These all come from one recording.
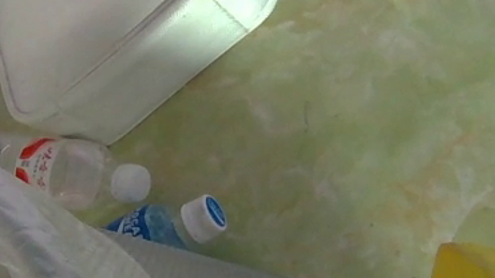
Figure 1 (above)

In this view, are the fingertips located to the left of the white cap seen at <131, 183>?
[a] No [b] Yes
[a] No
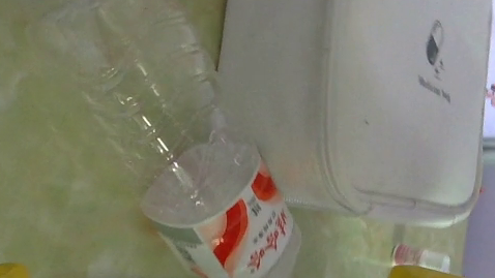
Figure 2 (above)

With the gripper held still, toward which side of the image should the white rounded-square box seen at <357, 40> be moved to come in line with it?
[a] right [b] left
[b] left
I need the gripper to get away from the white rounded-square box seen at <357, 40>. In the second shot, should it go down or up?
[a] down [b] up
[a] down
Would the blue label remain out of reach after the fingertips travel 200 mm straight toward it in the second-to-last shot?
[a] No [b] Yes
[b] Yes
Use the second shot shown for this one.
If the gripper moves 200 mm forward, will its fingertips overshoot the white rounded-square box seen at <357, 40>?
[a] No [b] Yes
[b] Yes
